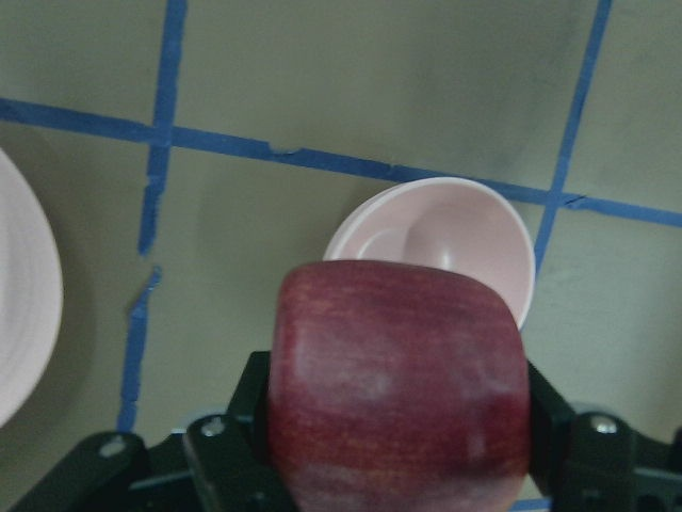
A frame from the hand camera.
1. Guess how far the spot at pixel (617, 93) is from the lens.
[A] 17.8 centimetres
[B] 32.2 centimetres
[B]
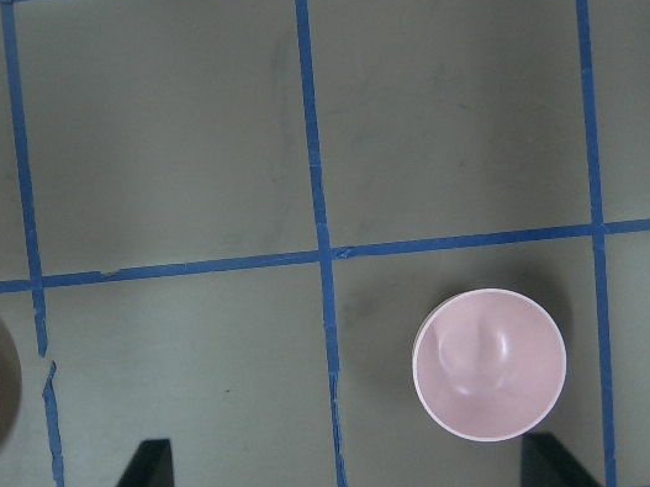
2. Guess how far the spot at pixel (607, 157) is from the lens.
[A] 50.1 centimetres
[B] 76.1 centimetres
[A]
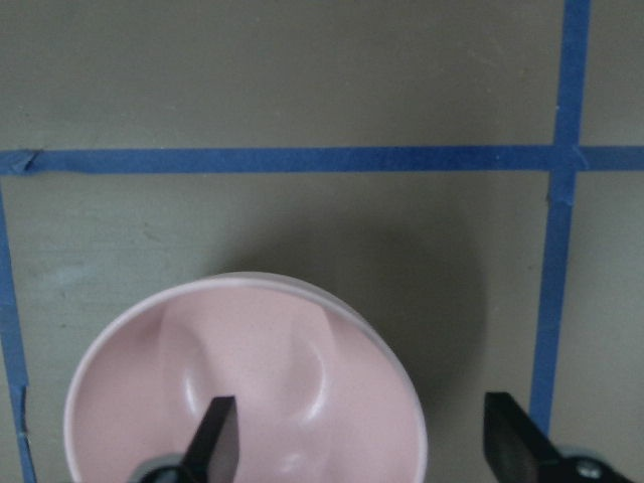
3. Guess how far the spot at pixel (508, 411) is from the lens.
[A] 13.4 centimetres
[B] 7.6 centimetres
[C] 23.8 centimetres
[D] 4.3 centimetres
[A]
